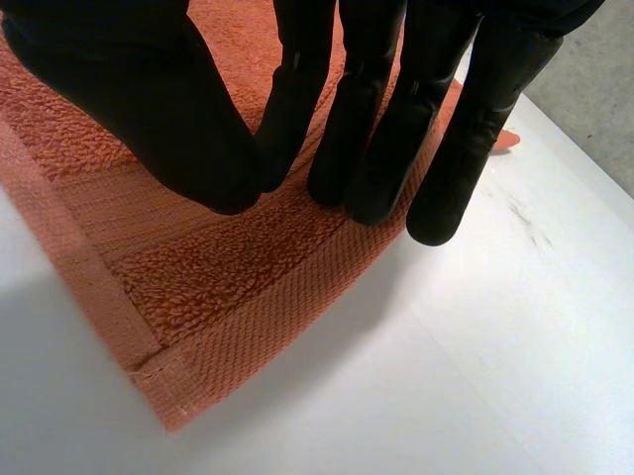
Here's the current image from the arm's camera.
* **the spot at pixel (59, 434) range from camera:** 8.5 centimetres
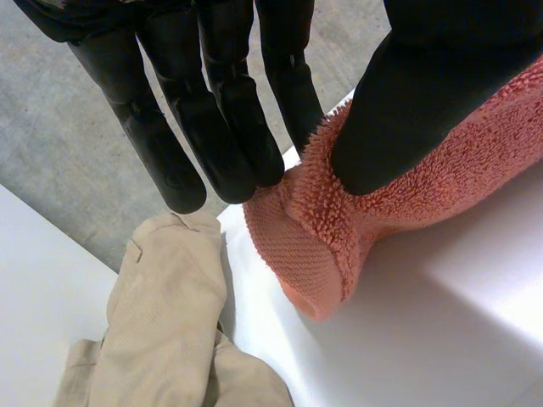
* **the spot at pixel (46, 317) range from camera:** 41.1 centimetres
